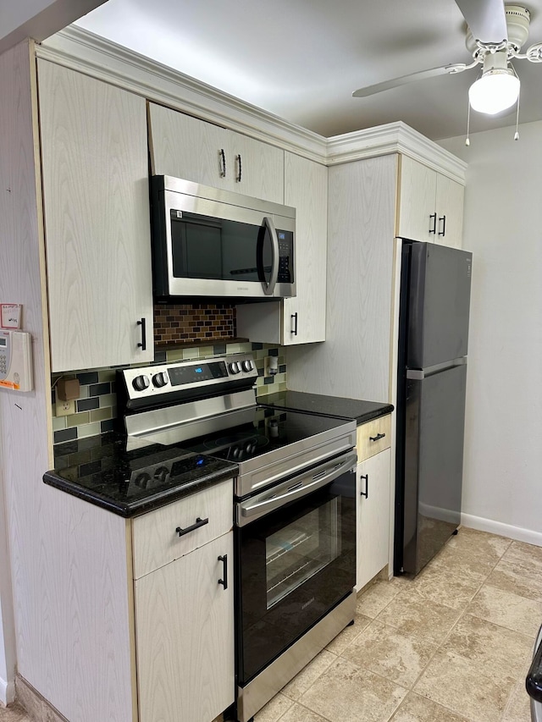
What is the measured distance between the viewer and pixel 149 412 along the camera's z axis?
208 cm

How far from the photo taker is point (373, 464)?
2.54 meters

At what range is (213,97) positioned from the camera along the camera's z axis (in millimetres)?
2021

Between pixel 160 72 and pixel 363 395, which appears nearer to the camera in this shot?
pixel 160 72

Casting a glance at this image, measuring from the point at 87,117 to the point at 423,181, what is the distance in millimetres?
1768

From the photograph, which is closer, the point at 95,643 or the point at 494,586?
the point at 95,643

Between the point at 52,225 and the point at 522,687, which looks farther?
the point at 522,687

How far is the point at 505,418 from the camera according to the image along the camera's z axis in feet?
10.5

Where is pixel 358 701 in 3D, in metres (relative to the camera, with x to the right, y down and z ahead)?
(0.33, 1.27, 1.95)

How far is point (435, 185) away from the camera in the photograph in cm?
288

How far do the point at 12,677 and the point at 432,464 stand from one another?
2120 millimetres

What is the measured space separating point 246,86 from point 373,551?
2330 millimetres

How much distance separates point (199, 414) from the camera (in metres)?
2.29

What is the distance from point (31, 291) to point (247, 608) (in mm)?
1245

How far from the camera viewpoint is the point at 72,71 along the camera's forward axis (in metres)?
1.59

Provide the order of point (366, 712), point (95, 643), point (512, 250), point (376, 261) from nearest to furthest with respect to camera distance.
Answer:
1. point (95, 643)
2. point (366, 712)
3. point (376, 261)
4. point (512, 250)

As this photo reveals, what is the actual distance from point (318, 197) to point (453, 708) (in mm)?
2301

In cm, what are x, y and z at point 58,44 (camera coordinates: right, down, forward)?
(-62, -93, 154)

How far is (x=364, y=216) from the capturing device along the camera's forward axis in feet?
8.68

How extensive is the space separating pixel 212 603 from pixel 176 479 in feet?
1.43

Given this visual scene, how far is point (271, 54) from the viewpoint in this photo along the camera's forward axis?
6.98ft

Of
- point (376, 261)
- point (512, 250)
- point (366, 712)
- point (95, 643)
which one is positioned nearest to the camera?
point (95, 643)

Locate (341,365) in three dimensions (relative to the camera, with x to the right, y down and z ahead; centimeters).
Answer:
(38, 2, 281)
